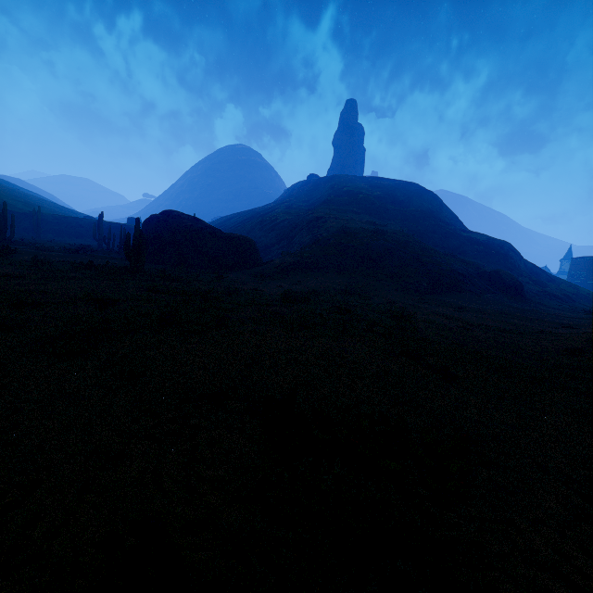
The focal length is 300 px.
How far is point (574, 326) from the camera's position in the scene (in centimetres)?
1684

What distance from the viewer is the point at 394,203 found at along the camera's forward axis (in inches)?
2458

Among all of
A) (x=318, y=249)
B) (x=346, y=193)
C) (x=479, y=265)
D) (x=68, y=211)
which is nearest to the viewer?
(x=318, y=249)

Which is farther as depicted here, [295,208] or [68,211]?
[68,211]

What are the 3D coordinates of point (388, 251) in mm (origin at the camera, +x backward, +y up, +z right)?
(-30875, 4679, 9600)

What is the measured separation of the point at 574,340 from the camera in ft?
32.7

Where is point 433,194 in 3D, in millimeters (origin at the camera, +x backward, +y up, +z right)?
(-67562, 23330, 31142)

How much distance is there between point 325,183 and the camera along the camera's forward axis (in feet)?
246

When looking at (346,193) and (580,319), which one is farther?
(346,193)

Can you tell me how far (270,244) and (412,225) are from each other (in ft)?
85.5

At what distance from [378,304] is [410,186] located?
65.0 meters

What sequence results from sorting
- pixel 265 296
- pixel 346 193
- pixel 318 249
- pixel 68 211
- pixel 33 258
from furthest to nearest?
pixel 68 211 → pixel 346 193 → pixel 318 249 → pixel 33 258 → pixel 265 296

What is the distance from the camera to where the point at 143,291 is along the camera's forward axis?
11344mm

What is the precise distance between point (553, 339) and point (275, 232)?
4164 centimetres

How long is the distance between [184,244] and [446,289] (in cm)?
2383

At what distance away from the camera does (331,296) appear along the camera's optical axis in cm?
1666

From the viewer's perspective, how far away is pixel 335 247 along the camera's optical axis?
96.0ft

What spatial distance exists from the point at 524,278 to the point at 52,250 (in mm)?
59862

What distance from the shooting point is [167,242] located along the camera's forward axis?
81.7 ft

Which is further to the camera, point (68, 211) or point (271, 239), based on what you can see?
point (68, 211)

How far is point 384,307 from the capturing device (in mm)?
14648

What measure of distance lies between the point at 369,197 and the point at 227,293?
173 ft

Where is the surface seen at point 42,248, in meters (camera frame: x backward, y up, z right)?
(-24.30, 3.91, -20.84)
